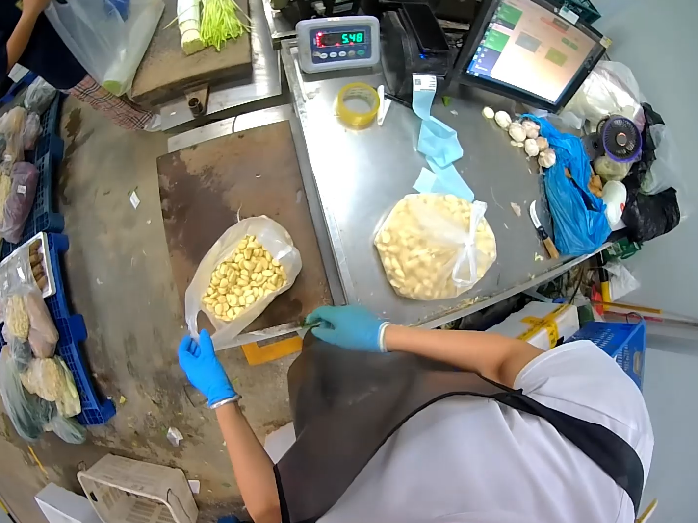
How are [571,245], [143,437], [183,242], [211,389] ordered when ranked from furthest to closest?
[143,437] > [183,242] > [571,245] > [211,389]

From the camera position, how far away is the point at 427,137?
2.147ft

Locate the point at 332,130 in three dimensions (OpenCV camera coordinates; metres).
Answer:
(-0.039, -0.302, 0.650)

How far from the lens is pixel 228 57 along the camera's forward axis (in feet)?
2.646

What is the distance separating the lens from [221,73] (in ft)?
2.833

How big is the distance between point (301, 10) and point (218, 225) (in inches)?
25.77

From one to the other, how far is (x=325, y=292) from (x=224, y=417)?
50.9cm

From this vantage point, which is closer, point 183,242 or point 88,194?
point 183,242

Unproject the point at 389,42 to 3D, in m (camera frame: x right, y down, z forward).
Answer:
(0.099, -0.549, 0.608)

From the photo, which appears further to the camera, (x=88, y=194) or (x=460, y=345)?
(x=88, y=194)

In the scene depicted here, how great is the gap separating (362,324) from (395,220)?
242 millimetres

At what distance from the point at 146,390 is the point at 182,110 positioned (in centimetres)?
140.5

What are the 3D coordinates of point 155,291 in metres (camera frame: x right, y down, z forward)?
(-0.985, 0.153, 1.308)

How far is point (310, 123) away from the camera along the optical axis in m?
0.640

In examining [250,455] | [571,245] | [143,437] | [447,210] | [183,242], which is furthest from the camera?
[143,437]

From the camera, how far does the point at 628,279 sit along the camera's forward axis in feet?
4.677

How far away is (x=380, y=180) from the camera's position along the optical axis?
0.684m

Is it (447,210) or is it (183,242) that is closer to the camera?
(447,210)

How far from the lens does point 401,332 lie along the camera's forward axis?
18.36 inches

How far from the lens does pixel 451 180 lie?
2.291 feet

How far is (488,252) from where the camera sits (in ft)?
2.057

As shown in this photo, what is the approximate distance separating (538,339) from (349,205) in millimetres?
830

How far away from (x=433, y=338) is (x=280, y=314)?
1.692 feet
